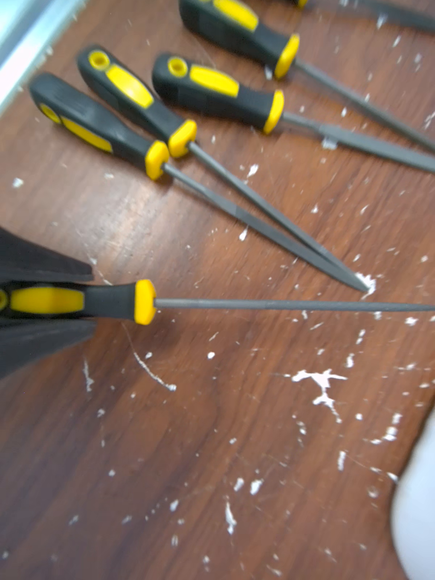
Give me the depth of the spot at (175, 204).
13.0 cm
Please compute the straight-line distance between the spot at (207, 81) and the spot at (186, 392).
15.6 cm
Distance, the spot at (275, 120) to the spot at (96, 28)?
10.4 cm
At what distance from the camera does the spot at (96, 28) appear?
13.2 cm
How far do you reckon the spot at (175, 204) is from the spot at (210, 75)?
6.4 cm
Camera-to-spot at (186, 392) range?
12.5 cm
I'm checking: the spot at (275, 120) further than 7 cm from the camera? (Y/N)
Y
